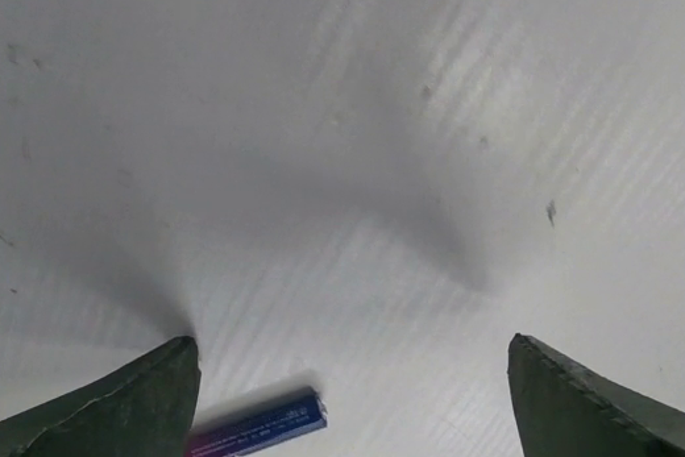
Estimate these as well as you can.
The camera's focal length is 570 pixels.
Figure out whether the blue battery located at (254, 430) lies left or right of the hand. Left.
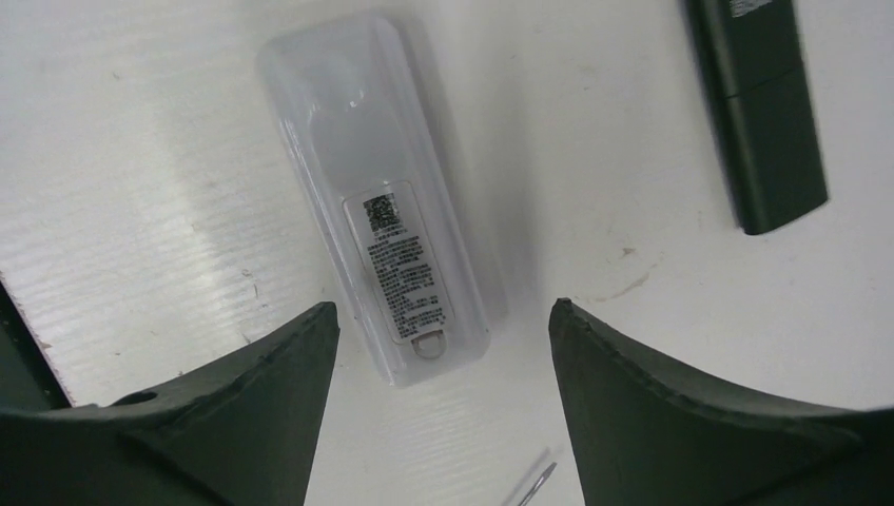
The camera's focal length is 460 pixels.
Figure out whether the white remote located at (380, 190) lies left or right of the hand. Left.
